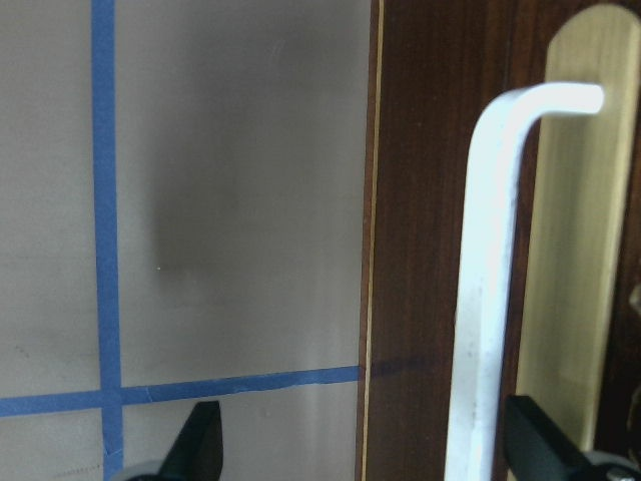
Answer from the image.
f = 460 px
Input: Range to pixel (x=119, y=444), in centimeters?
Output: I'd say 25.1 cm.
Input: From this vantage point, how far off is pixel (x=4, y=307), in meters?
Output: Pixel (x=4, y=307) sits about 0.223 m away.
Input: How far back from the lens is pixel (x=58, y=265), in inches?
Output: About 9.0 in.
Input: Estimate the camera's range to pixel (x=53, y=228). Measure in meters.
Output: 0.224 m or so.
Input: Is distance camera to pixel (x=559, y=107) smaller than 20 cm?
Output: Yes.
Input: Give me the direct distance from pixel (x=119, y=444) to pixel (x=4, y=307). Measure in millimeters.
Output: About 94 mm, straight-line.
